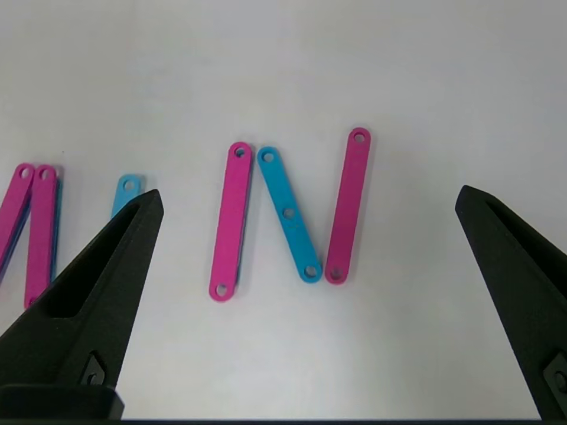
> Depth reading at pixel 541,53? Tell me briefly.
I'd say 31.5 cm.
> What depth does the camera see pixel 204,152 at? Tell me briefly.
33.4 cm, roughly.
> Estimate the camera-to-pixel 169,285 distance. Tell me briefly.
Approximately 31.4 cm.
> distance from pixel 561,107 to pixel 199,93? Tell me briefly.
Close to 29.8 cm.
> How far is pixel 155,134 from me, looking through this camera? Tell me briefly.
Roughly 34.4 cm.
